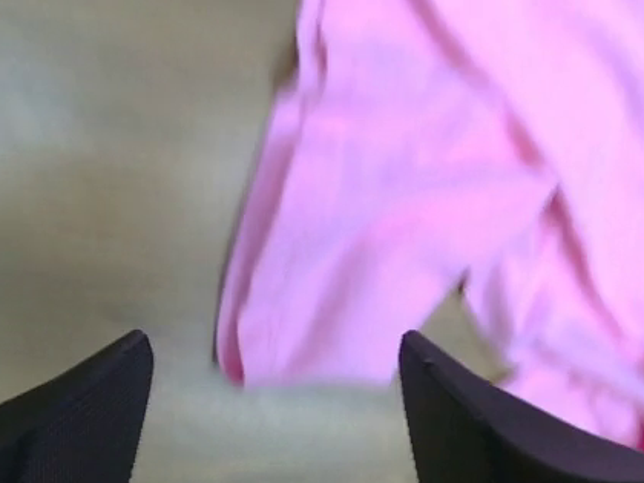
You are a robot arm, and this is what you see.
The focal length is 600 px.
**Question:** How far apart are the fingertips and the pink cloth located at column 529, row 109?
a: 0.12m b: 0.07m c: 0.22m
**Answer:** c

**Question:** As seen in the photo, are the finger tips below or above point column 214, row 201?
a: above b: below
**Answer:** b

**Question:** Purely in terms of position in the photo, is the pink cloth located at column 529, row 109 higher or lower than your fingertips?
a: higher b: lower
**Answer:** a

